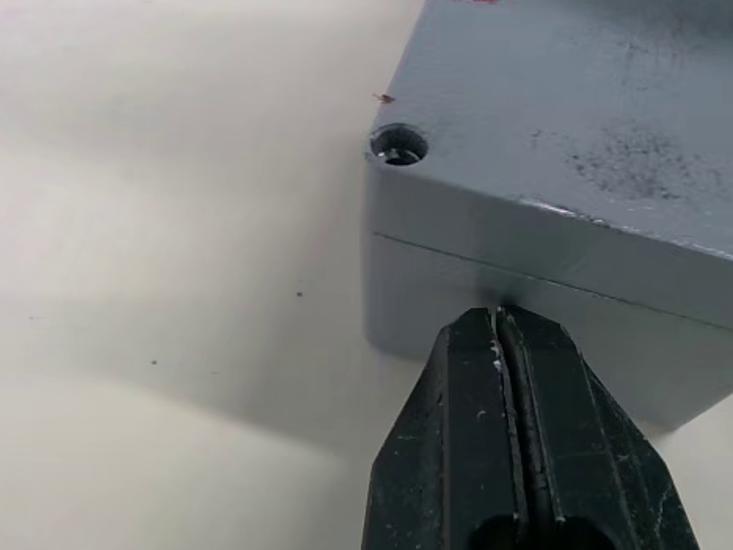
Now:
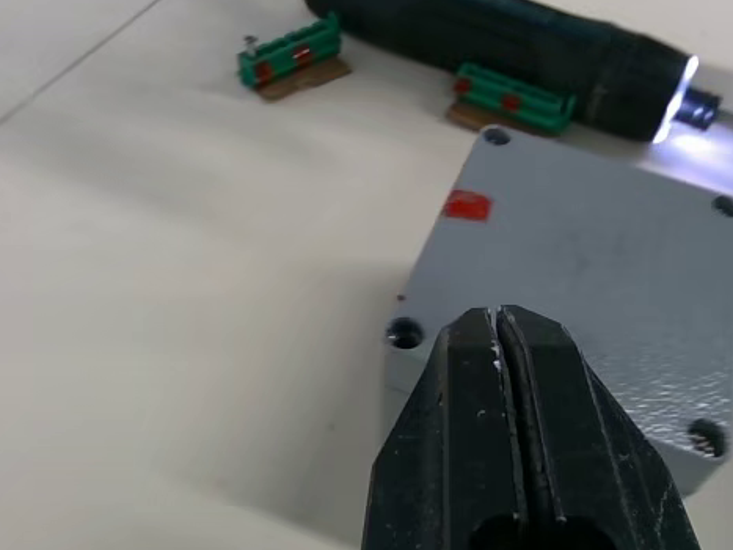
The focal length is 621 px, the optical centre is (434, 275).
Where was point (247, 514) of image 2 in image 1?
[198, 417]
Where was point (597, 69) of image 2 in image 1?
out of view
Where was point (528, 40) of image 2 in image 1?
out of view
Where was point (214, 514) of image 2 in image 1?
[156, 418]
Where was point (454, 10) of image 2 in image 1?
out of view
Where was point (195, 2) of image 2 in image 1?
out of view
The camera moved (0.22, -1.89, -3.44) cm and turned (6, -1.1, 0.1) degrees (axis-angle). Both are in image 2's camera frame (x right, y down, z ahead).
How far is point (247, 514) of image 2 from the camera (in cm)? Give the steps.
In image 1: (198, 417)
Lens distortion: small
With the camera's turn undone = (198, 417) rotated by (-6, 1.1, -0.1) degrees = (205, 486)
Disparity in x = 205 - 247 = -42 px
Pixels from centre = 205 - 434 = -229 px
Depth = (focal length * move right - pixels from centre * move ahead) / disparity = (621 * 0.22 - (-229) * (-3.44)) / (-42) = (136.62 - 787.76) / (-42) = -651.14 / (-42) = 15.5 cm
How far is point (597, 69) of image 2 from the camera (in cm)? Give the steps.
In image 1: out of view, so can't triangulate
Depth ≈ 23.7 cm
